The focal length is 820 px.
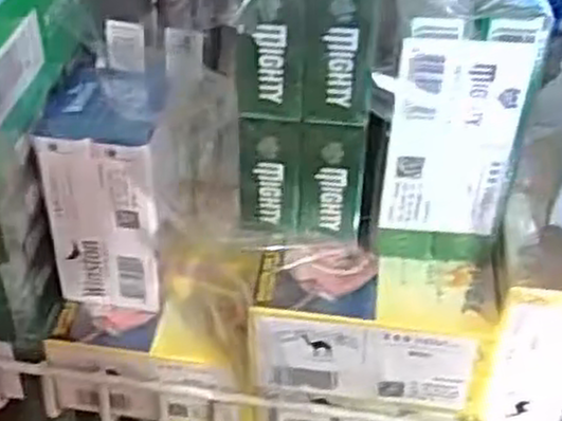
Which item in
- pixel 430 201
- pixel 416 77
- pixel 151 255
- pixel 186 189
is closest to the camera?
pixel 416 77

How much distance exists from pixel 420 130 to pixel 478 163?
0.02 m

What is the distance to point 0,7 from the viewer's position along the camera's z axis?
25.9cm

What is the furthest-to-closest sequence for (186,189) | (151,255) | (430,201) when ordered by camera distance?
(186,189) → (151,255) → (430,201)

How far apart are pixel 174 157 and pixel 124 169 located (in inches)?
0.95

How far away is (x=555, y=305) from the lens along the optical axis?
0.29m

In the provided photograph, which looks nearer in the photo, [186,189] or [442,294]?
[442,294]

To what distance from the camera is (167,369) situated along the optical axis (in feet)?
1.10

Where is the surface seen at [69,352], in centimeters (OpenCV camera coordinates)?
(-8.8, 5.9, 33.9)

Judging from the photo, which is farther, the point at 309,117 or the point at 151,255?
the point at 151,255

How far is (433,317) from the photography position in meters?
0.29

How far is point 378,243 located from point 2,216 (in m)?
0.14

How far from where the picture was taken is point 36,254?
0.33 m

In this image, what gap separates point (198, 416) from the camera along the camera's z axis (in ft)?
1.15

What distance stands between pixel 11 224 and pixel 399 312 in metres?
0.14

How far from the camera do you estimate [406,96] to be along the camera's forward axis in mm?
266

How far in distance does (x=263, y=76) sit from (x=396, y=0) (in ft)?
0.17

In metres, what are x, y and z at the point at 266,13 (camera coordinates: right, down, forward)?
(-0.005, -0.063, 0.259)

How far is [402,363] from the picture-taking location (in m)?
0.30

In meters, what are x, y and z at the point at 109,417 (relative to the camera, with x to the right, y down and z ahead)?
(-0.075, 0.090, 0.355)

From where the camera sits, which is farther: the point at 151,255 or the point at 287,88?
the point at 151,255

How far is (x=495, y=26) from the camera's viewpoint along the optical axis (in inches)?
9.82

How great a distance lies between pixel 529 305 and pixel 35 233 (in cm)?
19.1
